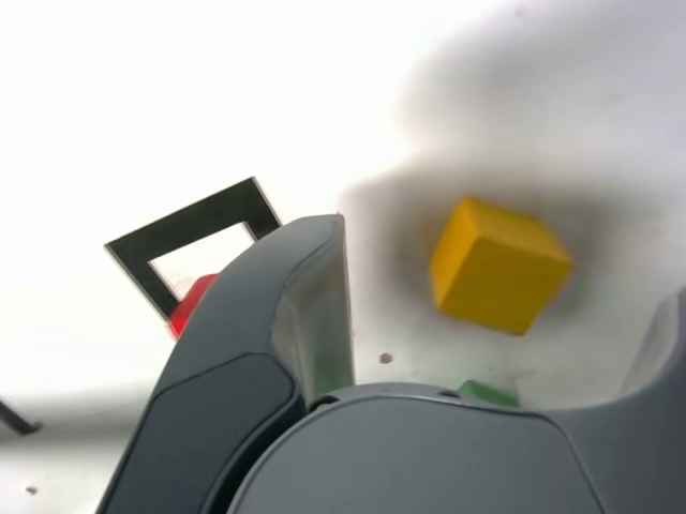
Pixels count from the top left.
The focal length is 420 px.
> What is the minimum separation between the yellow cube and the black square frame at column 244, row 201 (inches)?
3 inches.
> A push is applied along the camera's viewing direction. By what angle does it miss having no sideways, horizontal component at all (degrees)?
31 deg.
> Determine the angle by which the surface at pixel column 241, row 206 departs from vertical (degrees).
89 deg.
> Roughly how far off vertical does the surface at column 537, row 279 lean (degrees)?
88 deg.
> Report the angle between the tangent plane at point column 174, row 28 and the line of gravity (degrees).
90 deg.
